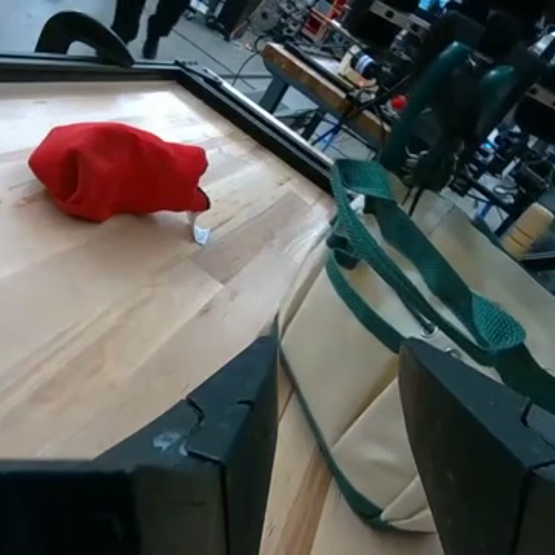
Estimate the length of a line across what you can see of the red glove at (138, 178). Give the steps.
Physical size ≈ 13.1 cm
Endpoints: (30, 156), (205, 192)
Apparent size = √((205 − 30)² + (192 − 156)²) = 179 px
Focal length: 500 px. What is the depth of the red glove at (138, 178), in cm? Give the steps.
Depth = focal length × physical size ÷ apparent size = 500 × 13.1 ÷ 179 = 36.6 cm
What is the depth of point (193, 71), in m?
0.77
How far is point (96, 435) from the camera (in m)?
0.24
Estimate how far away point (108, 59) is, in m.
0.60
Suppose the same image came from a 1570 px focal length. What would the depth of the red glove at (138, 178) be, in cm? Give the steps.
Depth = focal length × physical size ÷ apparent size = 1570 × 13.1 ÷ 179 = 114.9 cm
